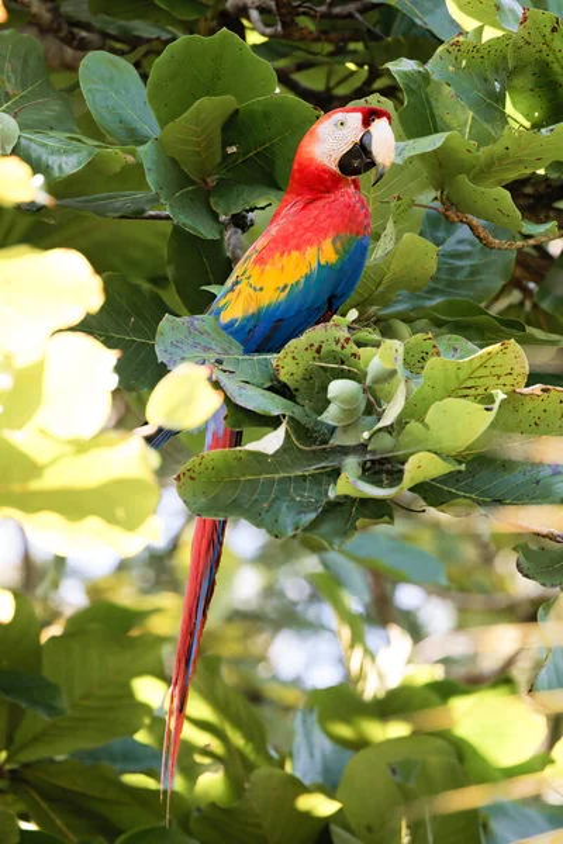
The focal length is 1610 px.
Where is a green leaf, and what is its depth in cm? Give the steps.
Location: (261, 484)
Edge pixels: (178, 487), (335, 480)
Size in pixels = sqrt((335 - 178)^2 + (487 - 480)^2) = 157 px
Physical size: about 15.2 cm
Distance = focal length * physical size / size in pixels = 1610 * 15.2 / 157 = 155.9 cm
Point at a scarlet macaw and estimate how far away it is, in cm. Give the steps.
Location: (283, 310)
Edge pixels: (165, 777), (351, 107)
Size in pixels = sqrt((351 - 165)^2 + (777 - 107)^2) = 695 px
Physical size: about 86.1 cm
Distance = focal length * physical size / size in pixels = 1610 * 86.1 / 695 = 199.5 cm
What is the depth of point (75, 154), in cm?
184.9
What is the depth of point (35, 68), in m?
2.08
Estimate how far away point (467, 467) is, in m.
1.57
